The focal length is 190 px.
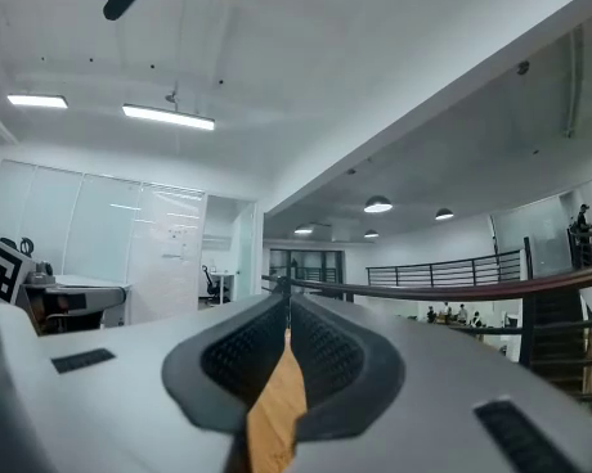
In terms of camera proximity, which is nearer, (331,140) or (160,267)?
(331,140)

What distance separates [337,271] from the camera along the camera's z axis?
756.9 centimetres

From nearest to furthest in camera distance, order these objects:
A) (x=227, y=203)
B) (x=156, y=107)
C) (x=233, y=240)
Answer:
1. (x=156, y=107)
2. (x=227, y=203)
3. (x=233, y=240)

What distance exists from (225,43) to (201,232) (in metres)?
2.83

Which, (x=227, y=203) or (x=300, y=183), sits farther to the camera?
(x=227, y=203)

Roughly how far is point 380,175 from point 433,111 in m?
3.48

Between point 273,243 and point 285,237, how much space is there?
19.41 inches

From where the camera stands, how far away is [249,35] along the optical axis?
5.057ft

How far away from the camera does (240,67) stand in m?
1.98

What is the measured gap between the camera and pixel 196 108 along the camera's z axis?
2617mm

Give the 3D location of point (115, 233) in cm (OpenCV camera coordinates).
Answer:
(-277.8, 7.2, 236.2)

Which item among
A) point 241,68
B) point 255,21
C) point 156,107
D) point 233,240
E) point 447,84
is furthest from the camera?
point 233,240

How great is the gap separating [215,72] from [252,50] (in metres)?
0.65

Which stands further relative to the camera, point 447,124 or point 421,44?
point 447,124

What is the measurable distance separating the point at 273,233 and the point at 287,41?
5.21 metres

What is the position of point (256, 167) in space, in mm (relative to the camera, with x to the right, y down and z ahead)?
(-766, -1327, 3566)

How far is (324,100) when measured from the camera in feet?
6.54

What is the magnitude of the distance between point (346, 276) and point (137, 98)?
25.646ft

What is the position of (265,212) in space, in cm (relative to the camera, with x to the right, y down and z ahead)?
(-55.9, -43.3, 355.2)

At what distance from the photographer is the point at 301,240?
6.94 meters

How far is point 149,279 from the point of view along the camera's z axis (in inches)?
101.64

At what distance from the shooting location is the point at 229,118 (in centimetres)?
287.9

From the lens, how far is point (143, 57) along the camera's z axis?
1511 mm
